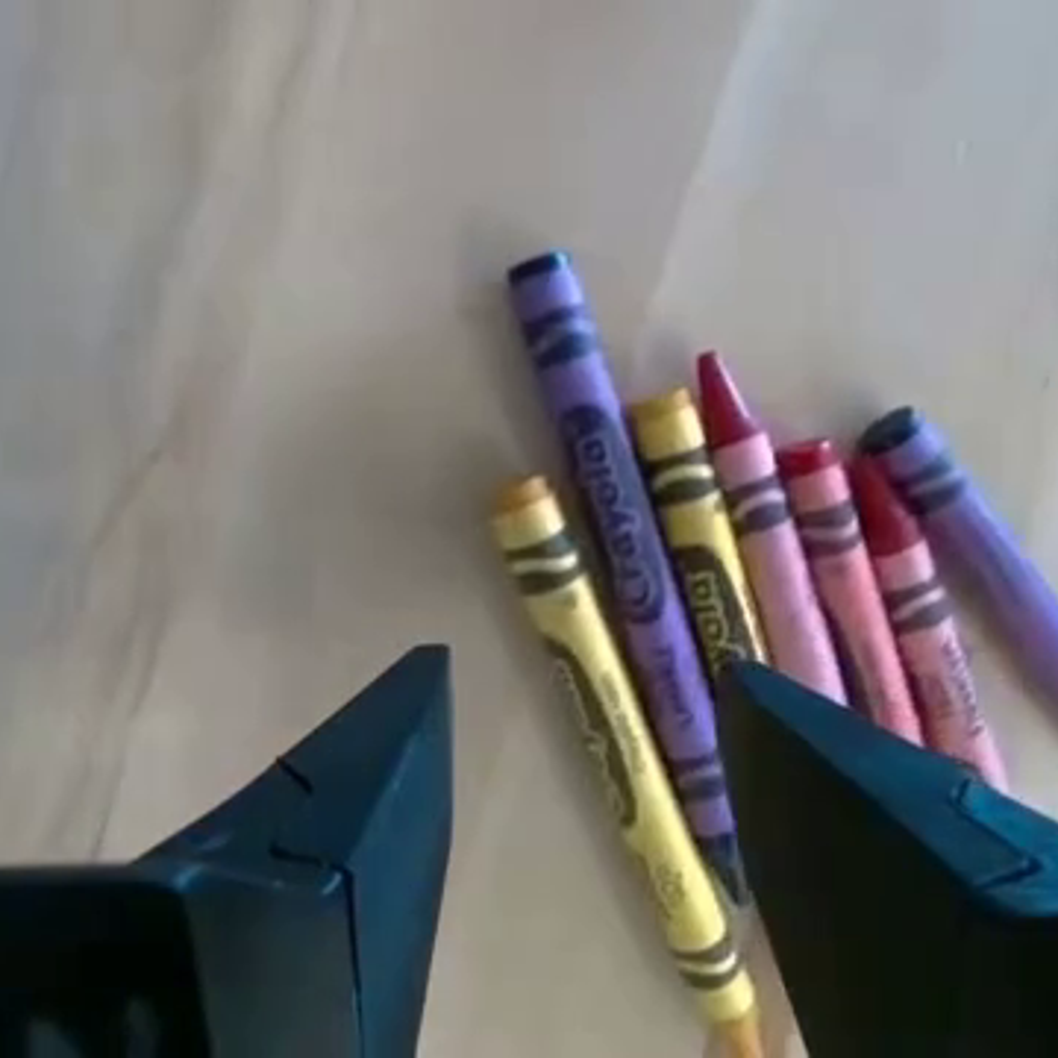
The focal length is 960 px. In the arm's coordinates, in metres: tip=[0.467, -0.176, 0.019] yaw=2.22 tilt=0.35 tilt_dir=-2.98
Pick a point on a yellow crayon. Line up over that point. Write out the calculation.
Yellow crayon: at (533, 527)
Spot straight below the gripper: (576, 663)
Error right in the picture ~ -0.005 m
Error up in the picture ~ 0.018 m
Picture right, in the arm's axes = (cos(yaw), sin(yaw)) = (cos(2.22), sin(2.22)) = (-0.605, 0.797)
Picture up, in the arm's axes = (-sin(yaw), cos(yaw)) = (-0.797, -0.605)
Move = error right * picture right + error up * picture up = -0.005 * (-0.605, 0.797) + 0.018 * (-0.797, -0.605) = (-0.011, -0.015) m
Target = tip + move = (0.467, -0.176) + (-0.011, -0.015) = (0.456, -0.191) m
Length of the move = sqrt((-0.011)**2 + (-0.015)**2) = 0.019 m
Lined up before the move (within 0.02 m)? 0.019 < 0.02, so yes
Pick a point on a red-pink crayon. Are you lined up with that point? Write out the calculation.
Red-pink crayon: at (918, 603)
Spot straight below the gripper: (576, 663)
Error right in the picture ~ 0.049 m
Error up in the picture ~ 0.007 m
Picture right, in the arm's axes = (cos(yaw), sin(yaw)) = (cos(2.22), sin(2.22)) = (-0.605, 0.797)
Picture up, in the arm's axes = (-sin(yaw), cos(yaw)) = (-0.797, -0.605)
Move = error right * picture right + error up * picture up = 0.049 * (-0.605, 0.797) + 0.007 * (-0.797, -0.605) = (-0.035, 0.035) m
Target = tip + move = (0.467, -0.176) + (-0.035, 0.035) = (0.432, -0.141) m
Length of the move = sqrt((-0.035)**2 + 0.035**2) = 0.049 m
Lined up (within 0.02 m)? 0.049 >= 0.02, so no
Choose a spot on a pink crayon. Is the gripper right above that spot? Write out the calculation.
Pink crayon: at (742, 442)
Spot straight below the gripper: (576, 663)
Error right in the picture ~ 0.022 m
Error up in the picture ~ 0.029 m
Picture right, in the arm's axes = (cos(yaw), sin(yaw)) = (cos(2.22), sin(2.22)) = (-0.605, 0.797)
Picture up, in the arm's axes = (-sin(yaw), cos(yaw)) = (-0.797, -0.605)
Move = error right * picture right + error up * picture up = 0.022 * (-0.605, 0.797) + 0.029 * (-0.797, -0.605) = (-0.036, 0.000) m
Target = tip + move = (0.467, -0.176) + (-0.036, 0.000) = (0.431, -0.176) m
Length of the move = sqrt((-0.036)**2 + 0.000**2) = 0.036 m
Lined up (within 0.02 m)? 0.036 >= 0.02, so no
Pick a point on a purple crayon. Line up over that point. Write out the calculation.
Purple crayon: at (545, 283)
Spot straight below the gripper: (576, 663)
Error right in the picture ~ -0.005 m
Error up in the picture ~ 0.049 m
Picture right, in the arm's axes = (cos(yaw), sin(yaw)) = (cos(2.22), sin(2.22)) = (-0.605, 0.797)
Picture up, in the arm's axes = (-sin(yaw), cos(yaw)) = (-0.797, -0.605)
Move = error right * picture right + error up * picture up = -0.005 * (-0.605, 0.797) + 0.049 * (-0.797, -0.605) = (-0.036, -0.034) m
Target = tip + move = (0.467, -0.176) + (-0.036, -0.034) = (0.431, -0.210) m
Length of the move = sqrt((-0.036)**2 + (-0.034)**2) = 0.050 m
Lined up before the move (within 0.02 m)? 0.050 >= 0.02, so no
